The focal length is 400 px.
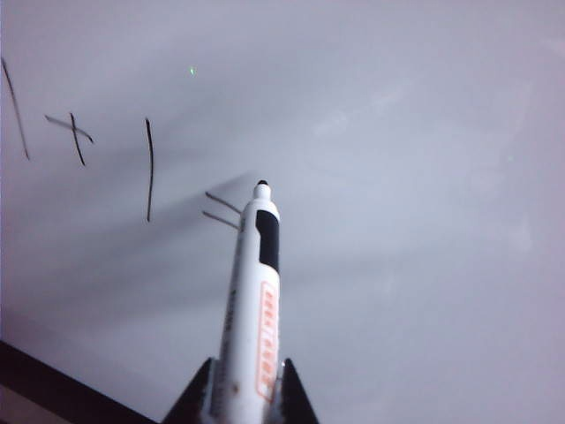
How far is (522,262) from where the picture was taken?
0.585 feet

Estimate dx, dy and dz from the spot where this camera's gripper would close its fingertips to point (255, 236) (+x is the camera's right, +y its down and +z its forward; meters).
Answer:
(-0.002, -0.029, 0.035)

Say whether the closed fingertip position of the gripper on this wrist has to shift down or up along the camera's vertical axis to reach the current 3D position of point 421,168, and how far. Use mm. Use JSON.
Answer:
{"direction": "up", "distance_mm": 55}

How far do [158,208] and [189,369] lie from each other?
0.163 metres

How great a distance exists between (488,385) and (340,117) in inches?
6.71

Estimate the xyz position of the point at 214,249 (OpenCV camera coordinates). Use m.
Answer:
(-0.046, 0.024, 0.251)

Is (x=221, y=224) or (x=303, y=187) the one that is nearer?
(x=303, y=187)

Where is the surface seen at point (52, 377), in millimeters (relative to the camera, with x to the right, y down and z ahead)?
(-261, 185, 446)

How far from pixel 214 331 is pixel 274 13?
0.221m

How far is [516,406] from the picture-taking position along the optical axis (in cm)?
22.4

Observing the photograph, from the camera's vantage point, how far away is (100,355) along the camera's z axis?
39.1cm

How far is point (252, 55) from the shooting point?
177 millimetres

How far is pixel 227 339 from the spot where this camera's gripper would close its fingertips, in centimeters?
0.9

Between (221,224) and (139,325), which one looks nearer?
(221,224)

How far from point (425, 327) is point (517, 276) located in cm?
5.7

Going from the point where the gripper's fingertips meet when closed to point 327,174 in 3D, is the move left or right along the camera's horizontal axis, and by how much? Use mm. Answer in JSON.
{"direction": "right", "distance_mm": 28}

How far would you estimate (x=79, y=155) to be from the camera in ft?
0.824

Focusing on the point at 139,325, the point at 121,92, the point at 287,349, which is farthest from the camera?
the point at 139,325

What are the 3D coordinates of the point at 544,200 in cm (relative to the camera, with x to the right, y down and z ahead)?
(10.3, -0.4, 16.1)

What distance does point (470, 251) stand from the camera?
0.185 metres

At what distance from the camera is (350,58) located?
16.2cm

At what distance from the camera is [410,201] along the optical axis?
184 mm

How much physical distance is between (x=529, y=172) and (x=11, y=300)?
1.492 ft

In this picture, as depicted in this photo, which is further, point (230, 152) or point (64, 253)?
point (64, 253)

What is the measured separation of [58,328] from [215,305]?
212 millimetres

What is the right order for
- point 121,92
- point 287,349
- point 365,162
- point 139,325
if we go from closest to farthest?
point 365,162
point 121,92
point 287,349
point 139,325

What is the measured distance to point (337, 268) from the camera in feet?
0.724
